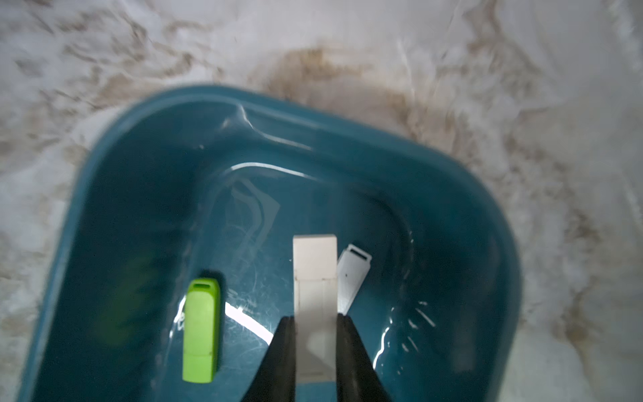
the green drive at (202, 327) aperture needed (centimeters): 2.1
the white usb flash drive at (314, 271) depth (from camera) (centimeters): 8.8
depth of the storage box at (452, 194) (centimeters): 8.5
